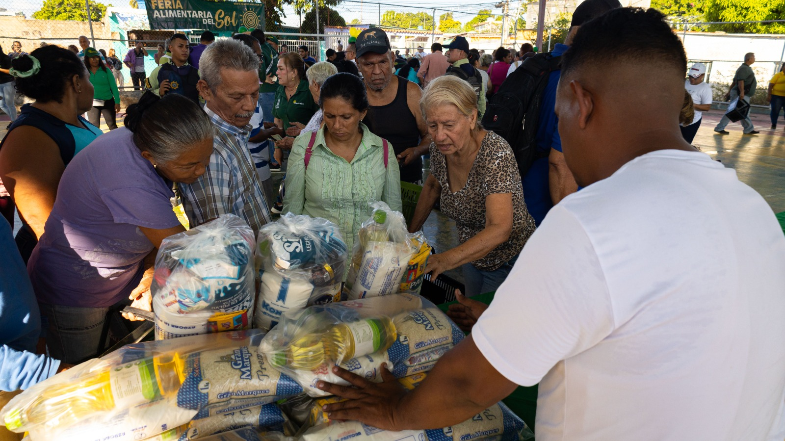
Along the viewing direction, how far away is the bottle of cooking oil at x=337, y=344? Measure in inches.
41.7 in
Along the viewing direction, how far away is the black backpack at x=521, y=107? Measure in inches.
84.9 in
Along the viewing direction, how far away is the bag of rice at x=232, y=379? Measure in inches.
39.0 in
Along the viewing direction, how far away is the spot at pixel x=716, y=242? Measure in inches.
29.1 in
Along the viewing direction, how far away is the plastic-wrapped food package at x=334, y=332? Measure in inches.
41.9 in
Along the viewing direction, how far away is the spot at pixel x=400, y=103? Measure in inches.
106.3 in
